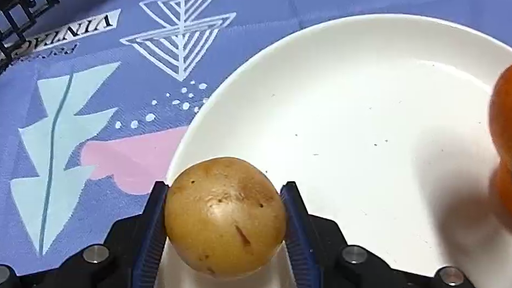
Suppose the white plate located at <369, 110> gets nudged to the left in the picture; would it end up more centred? yes
Is the strip of image to the left of the white plate located at <369, 110> wider than the strip to its right? yes
